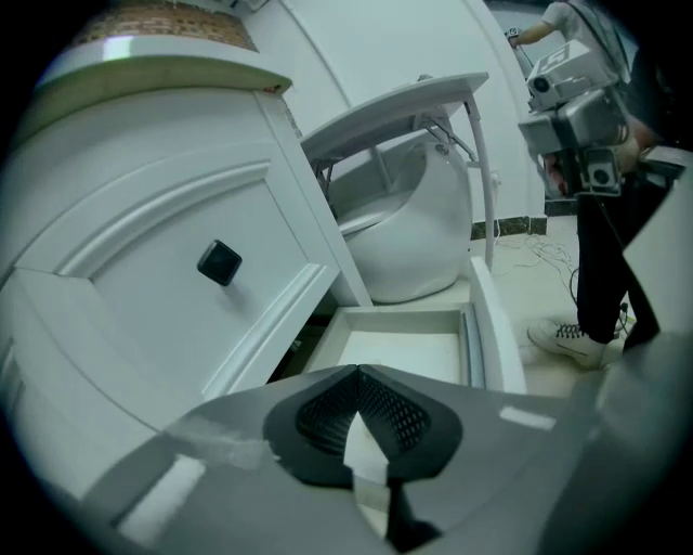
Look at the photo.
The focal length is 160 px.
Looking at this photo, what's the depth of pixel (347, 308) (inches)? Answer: 12.8 in
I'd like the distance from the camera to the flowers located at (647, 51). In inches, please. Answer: not in view
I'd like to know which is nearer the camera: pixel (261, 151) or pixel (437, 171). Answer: pixel (261, 151)
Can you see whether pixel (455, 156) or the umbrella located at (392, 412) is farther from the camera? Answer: not in this picture
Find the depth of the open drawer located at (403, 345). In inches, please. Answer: 10.6 in
